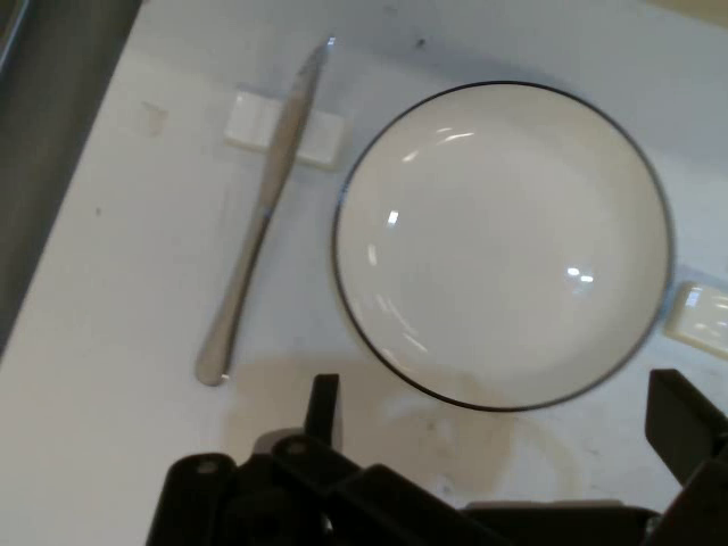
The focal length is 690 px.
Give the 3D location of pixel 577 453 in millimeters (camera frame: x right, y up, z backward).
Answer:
(119, -102, -389)

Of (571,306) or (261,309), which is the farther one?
(261,309)

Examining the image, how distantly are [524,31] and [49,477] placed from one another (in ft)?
1.324

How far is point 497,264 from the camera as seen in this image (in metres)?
0.400

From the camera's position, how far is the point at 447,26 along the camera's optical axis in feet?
1.390

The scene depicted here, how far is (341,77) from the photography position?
432 mm

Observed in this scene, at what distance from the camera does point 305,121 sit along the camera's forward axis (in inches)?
16.38

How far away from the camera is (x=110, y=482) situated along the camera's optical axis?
43.2 cm

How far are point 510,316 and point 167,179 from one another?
23.3 cm

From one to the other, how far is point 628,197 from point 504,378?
121 millimetres

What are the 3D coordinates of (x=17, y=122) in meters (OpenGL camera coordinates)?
(-0.285, 0.123, -0.571)

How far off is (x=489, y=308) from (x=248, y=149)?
181mm

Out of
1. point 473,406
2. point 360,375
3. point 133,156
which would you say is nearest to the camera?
point 473,406

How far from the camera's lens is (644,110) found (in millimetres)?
401

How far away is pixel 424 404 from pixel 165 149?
23.1cm

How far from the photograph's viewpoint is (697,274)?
15.29 inches

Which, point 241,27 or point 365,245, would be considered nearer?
point 365,245

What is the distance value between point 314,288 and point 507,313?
117 mm

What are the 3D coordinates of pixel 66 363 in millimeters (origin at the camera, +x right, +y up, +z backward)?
(-191, -58, -444)

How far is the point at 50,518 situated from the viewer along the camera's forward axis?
1.429ft

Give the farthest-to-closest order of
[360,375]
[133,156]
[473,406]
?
[133,156] > [360,375] > [473,406]

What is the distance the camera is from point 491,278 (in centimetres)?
39.9
